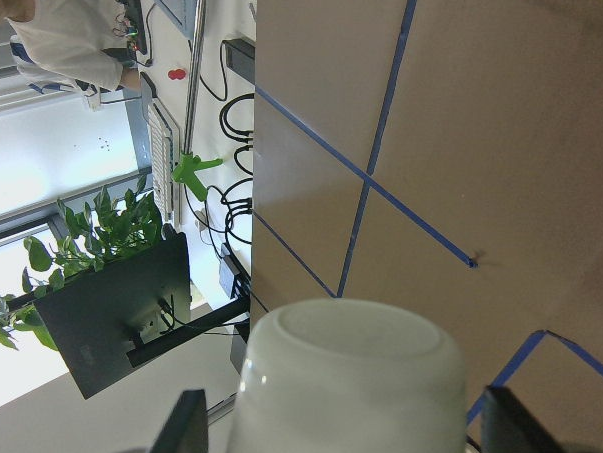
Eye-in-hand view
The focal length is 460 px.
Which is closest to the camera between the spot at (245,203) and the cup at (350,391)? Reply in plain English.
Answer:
Between the spot at (245,203) and the cup at (350,391), the one more in the foreground is the cup at (350,391).
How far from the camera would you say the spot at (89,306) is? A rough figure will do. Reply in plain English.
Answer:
The spot at (89,306) sits 38in from the camera.
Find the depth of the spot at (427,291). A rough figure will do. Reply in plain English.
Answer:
The distance from the camera to the spot at (427,291) is 21in.
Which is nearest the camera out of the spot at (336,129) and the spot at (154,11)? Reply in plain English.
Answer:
Between the spot at (336,129) and the spot at (154,11), the lens is nearest to the spot at (336,129).
